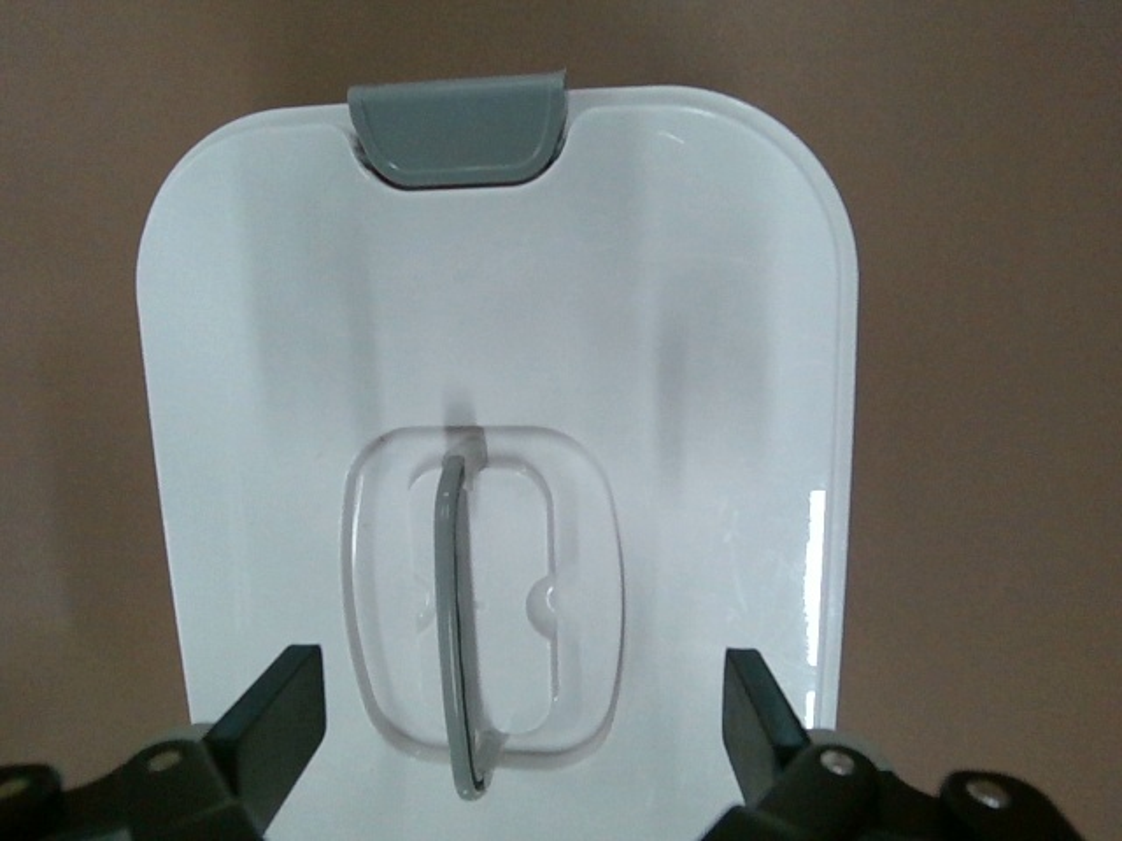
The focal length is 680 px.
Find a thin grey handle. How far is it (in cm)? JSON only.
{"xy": [474, 745], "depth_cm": 24.0}
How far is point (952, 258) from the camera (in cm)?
33.5
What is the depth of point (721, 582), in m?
0.221
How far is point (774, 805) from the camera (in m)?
0.091
